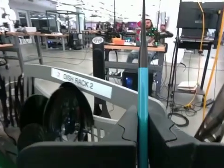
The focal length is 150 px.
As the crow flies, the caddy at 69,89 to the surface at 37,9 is 567 cm.
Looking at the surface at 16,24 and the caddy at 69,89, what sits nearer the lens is the caddy at 69,89.
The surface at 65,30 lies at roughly 518 cm from the camera.
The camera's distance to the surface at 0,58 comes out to 366 cm.
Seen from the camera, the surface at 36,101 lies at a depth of 17 cm.
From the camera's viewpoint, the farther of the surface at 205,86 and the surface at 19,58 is the surface at 19,58.
